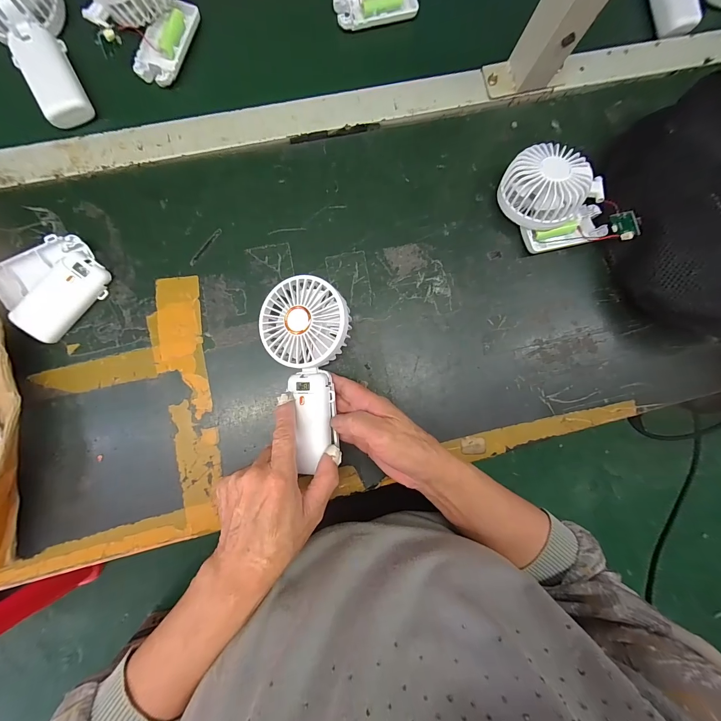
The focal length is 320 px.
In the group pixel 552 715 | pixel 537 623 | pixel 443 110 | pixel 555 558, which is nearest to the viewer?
pixel 552 715

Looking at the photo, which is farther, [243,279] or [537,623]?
[243,279]

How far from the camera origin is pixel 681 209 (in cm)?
32.1

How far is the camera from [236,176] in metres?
0.36

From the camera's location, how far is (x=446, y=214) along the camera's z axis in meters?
0.37

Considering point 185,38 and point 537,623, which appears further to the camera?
point 185,38

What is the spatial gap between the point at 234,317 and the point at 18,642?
1307 millimetres

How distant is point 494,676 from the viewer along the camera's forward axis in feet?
0.61

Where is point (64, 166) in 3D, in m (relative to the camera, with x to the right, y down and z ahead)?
(-0.315, -0.206, 0.338)

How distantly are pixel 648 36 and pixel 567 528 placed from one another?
2.039 feet

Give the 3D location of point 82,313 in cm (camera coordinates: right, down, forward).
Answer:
(-29.0, -4.9, 33.2)

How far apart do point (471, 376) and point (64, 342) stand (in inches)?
17.18

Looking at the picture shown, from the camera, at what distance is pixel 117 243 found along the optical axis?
34.2 cm

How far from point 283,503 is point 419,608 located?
0.12 m

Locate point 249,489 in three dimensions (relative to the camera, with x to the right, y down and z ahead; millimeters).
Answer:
(-87, 101, 249)

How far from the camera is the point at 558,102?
1.285 ft

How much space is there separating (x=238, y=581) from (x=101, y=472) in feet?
0.67

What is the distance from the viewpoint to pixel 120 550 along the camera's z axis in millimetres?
321

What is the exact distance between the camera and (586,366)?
1.200 feet

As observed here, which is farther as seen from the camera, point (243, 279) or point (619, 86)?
point (619, 86)

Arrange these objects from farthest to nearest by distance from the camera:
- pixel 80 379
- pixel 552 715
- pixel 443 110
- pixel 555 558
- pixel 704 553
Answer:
1. pixel 704 553
2. pixel 443 110
3. pixel 80 379
4. pixel 555 558
5. pixel 552 715

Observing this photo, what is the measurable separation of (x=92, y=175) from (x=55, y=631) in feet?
4.29

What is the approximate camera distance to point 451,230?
37.2 centimetres
